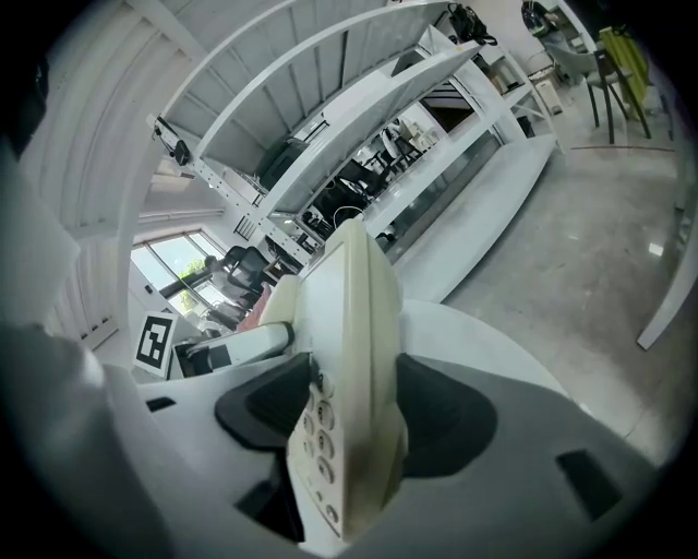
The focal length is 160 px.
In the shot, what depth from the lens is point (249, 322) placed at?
1203mm

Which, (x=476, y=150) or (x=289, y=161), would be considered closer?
(x=289, y=161)

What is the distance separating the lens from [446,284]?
0.752 metres

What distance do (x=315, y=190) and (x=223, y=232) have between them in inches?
279.63

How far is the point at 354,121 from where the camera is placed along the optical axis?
0.495 meters

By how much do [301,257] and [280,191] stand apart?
0.852ft

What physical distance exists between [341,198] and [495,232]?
143.4cm

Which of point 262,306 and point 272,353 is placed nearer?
point 272,353

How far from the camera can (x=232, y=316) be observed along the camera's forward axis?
130.24 inches

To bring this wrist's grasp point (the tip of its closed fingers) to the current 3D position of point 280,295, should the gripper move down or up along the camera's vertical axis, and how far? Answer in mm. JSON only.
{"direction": "up", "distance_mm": 30}

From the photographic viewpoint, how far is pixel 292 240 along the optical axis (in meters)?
0.603

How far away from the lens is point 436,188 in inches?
51.07

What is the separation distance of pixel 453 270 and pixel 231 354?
3.007ft

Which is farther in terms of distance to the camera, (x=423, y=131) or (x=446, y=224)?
(x=423, y=131)

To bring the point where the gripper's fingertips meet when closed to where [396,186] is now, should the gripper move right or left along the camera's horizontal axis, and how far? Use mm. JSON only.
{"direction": "right", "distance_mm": 275}

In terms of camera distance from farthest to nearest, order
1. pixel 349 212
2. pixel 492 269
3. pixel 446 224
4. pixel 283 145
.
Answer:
pixel 349 212 → pixel 446 224 → pixel 492 269 → pixel 283 145

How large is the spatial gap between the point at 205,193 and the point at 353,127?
7.419 meters

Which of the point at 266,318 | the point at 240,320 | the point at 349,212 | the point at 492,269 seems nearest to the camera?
the point at 266,318

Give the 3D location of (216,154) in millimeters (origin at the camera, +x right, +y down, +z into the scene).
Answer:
(-639, -573, 550)

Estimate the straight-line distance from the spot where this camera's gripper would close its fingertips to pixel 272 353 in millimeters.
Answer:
64

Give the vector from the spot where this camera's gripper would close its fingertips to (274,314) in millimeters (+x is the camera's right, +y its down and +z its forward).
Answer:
(-72, -10, 54)

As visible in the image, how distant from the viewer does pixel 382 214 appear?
621 millimetres

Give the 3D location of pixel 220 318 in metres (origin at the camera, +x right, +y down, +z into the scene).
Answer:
(-2.880, 0.988, 3.050)

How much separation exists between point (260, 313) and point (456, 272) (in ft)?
4.349

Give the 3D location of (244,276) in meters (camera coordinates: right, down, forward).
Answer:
(-1.194, 0.031, 1.681)

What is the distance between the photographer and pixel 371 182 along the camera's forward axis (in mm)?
2382

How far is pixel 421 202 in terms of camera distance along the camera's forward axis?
1359 mm
